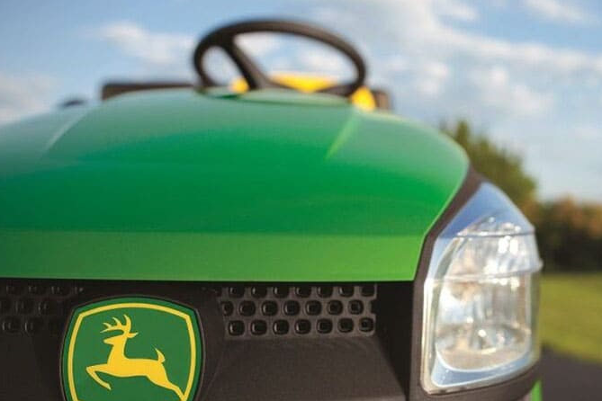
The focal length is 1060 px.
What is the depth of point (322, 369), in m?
0.627
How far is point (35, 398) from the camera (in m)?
0.598
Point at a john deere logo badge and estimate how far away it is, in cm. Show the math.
Position in the image: (131, 359)
Edges: (60, 371), (201, 346)
Size in pixels = sqrt((201 - 60)**2 + (371 - 346)**2) = 143 px
Physical size ~ 8.0 cm
Depth = focal length * physical size / size in pixels = 1060 * 8.0 / 143 = 59.3 cm
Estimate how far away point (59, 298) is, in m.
0.619
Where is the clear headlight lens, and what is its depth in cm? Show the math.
Position in the image: (480, 297)
Edges: (465, 387), (497, 190)
Size in pixels = sqrt((497 - 465)**2 + (387 - 190)**2) = 200 px
Physical size ~ 13.0 cm
Depth = focal length * physical size / size in pixels = 1060 * 13.0 / 200 = 68.9 cm
